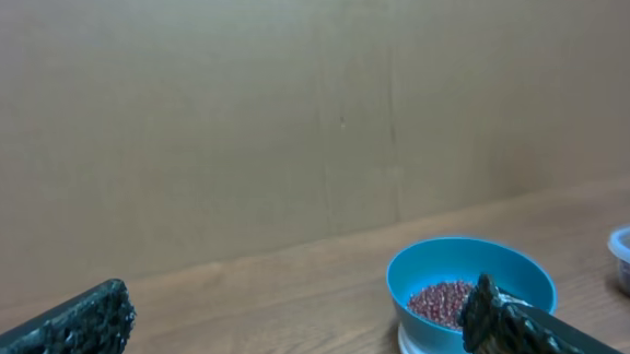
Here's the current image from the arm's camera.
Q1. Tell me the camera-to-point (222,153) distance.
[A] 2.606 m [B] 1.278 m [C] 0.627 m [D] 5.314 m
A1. [C] 0.627 m

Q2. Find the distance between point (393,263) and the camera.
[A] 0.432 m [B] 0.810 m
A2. [A] 0.432 m

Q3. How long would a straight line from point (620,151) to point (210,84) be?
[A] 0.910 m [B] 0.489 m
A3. [A] 0.910 m

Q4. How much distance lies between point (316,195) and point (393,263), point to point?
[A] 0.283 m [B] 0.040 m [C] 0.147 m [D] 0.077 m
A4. [A] 0.283 m

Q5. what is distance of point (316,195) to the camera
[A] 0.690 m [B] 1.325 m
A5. [A] 0.690 m

